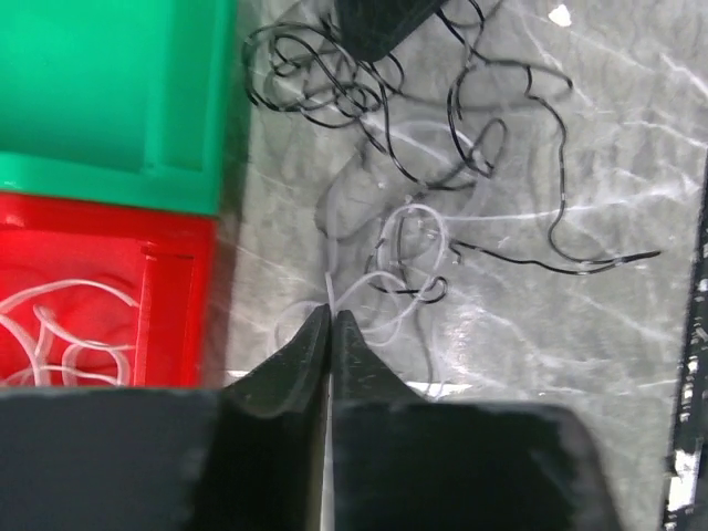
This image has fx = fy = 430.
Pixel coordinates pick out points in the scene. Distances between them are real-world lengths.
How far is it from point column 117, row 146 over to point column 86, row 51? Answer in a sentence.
Measured in 3D, the distance from point column 117, row 146 to point column 86, row 51 is 4.4 centimetres.
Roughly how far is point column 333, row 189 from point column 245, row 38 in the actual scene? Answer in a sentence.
The distance from point column 333, row 189 to point column 245, row 38 is 7.9 centimetres.
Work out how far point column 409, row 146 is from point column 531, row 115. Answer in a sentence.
The Euclidean distance from point column 409, row 146 to point column 531, row 115 measures 5.7 centimetres.
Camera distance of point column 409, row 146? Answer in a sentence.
From the lens, point column 409, row 146 is about 19.7 centimetres away.
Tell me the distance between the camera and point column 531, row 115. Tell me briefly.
Point column 531, row 115 is at a depth of 19.4 centimetres.
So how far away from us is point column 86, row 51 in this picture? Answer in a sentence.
Point column 86, row 51 has a depth from the camera of 19.4 centimetres.
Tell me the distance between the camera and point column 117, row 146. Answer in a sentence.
By my estimate, point column 117, row 146 is 19.7 centimetres from the camera.
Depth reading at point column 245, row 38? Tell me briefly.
The depth of point column 245, row 38 is 19.4 centimetres.
